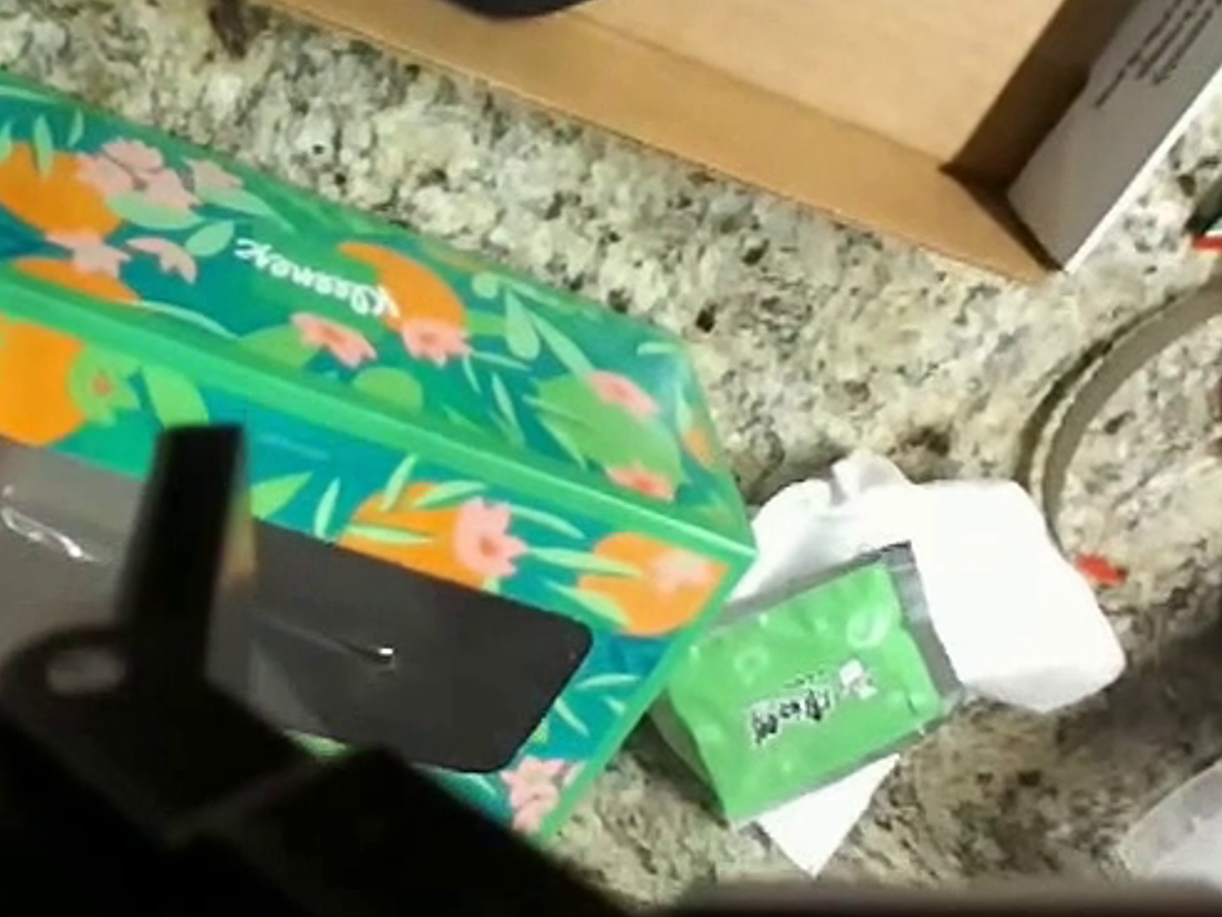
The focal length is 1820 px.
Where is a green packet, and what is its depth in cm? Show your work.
Position in the image: (805, 689)
Edges: (671, 745), (927, 629)
Apparent span = sqrt((927 - 671)^2 + (745 - 629)^2) = 281 px
Actual span: about 8.0 cm
Distance from the camera = focal length * actual span / apparent span = 1820 * 8.0 / 281 = 51.8 cm
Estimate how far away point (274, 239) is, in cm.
43.2
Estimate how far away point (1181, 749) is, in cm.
60.7
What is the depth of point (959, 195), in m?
0.463
